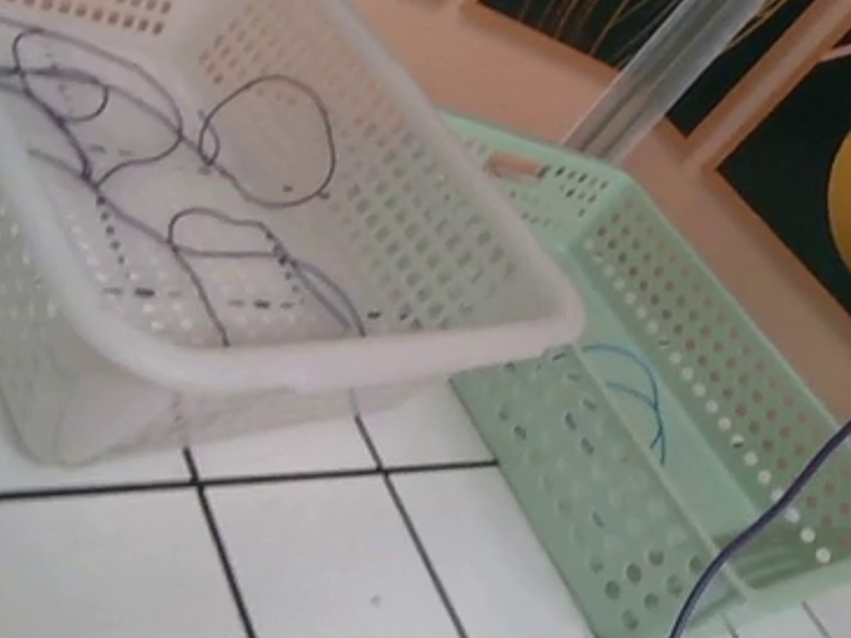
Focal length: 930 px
### If the robot picked up the teal basket at x=658, y=477, would it need to carry it left or right to reach the white basket at x=216, y=225?
a: right b: left
b

### The white basket at x=216, y=225 doesn't move. Which direction in the frame, up or down, does the teal basket at x=658, y=477 have to travel to reach it?
a: down b: up
b

